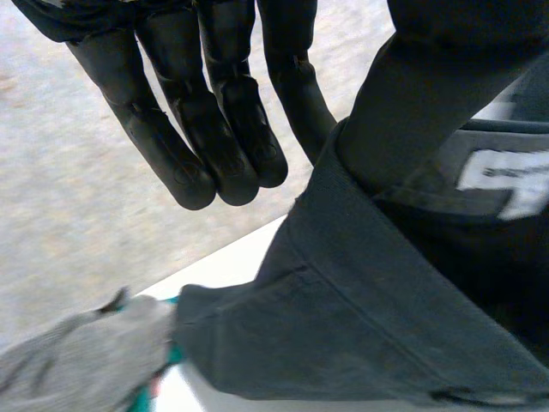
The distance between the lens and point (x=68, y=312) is 64 centimetres.
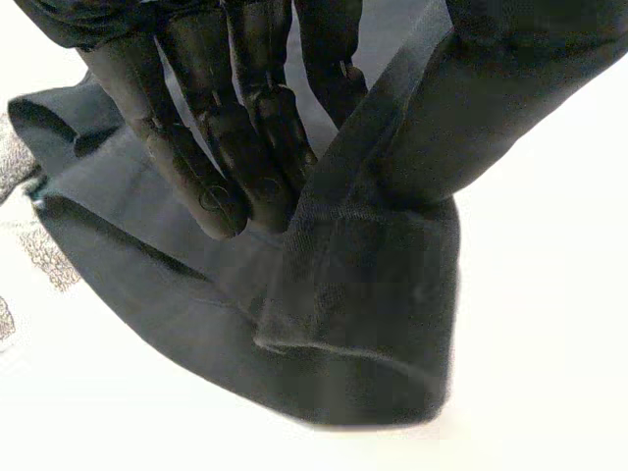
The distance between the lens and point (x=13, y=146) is 35 centimetres.
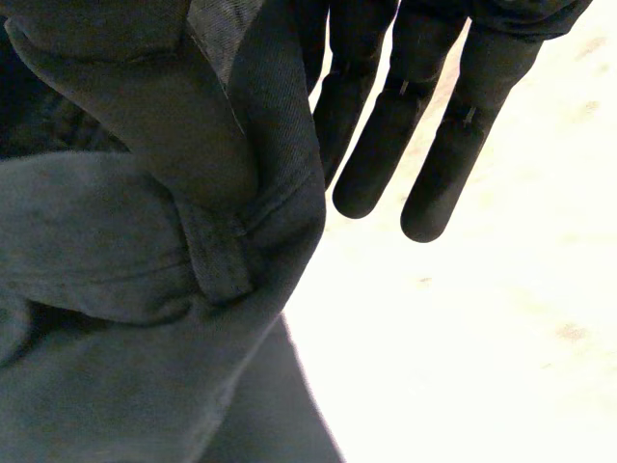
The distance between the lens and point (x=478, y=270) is 57 centimetres.
